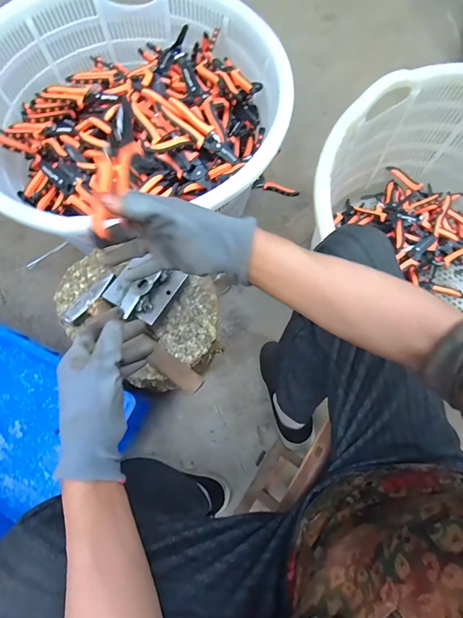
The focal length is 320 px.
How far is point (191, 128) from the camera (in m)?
0.571
